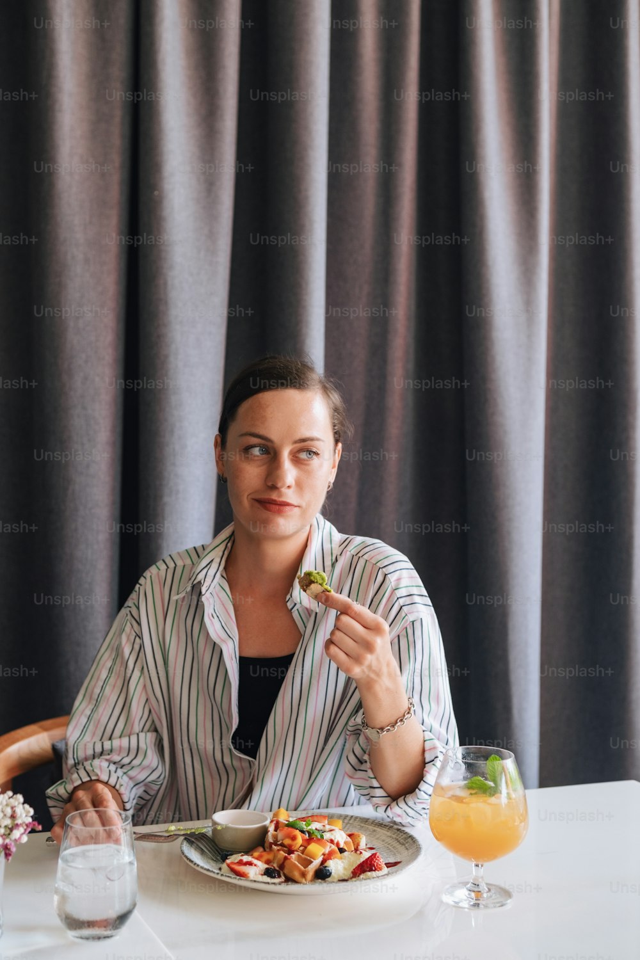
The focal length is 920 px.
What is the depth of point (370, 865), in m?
0.989
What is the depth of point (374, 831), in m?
1.039
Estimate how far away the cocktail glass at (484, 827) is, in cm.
97.2
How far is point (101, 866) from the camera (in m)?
0.851
